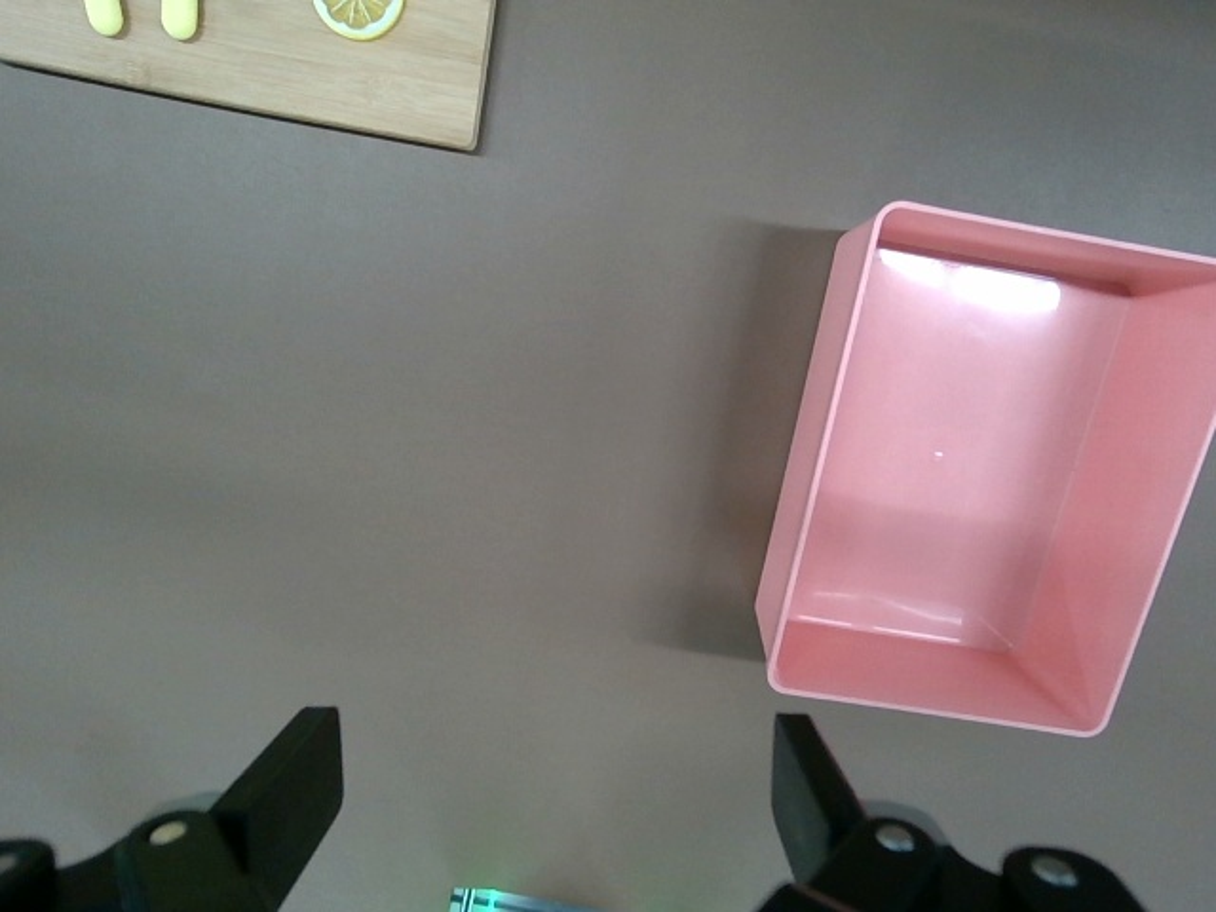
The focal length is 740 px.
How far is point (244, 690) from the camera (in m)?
0.602
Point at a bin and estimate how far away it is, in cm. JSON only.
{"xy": [802, 494], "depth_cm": 48.2}
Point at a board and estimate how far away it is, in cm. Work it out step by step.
Pixel: (285, 76)
Endpoints: (71, 76), (487, 76)
Size in pixels = 487 - 71 = 416 px
Physical size ≈ 27.7 cm
Depth = focal length × physical size / size in pixels = 740 × 27.7 / 416 = 49.3 cm
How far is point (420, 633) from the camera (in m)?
0.591
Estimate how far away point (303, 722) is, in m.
0.139
